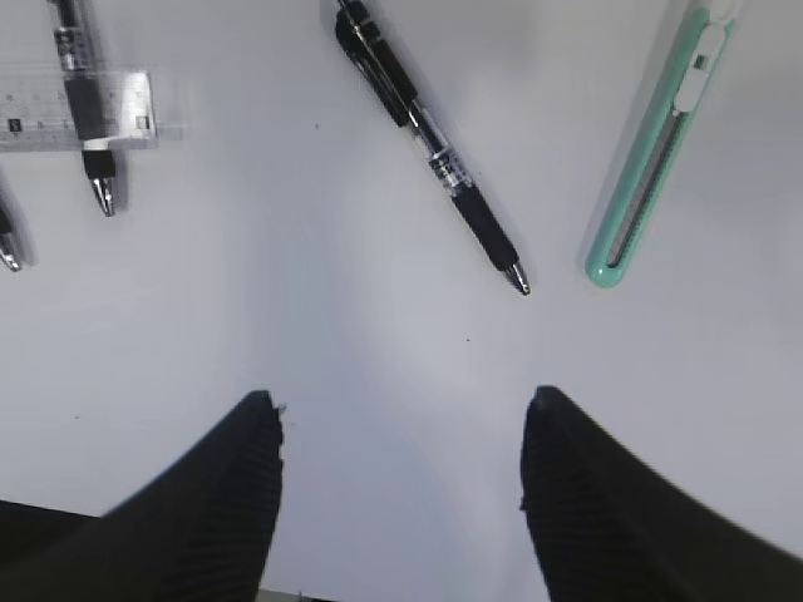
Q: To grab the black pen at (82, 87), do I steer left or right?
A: left
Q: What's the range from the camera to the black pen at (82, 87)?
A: approximately 9.6 inches
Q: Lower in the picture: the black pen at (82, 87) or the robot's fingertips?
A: the robot's fingertips
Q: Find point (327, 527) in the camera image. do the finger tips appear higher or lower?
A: higher
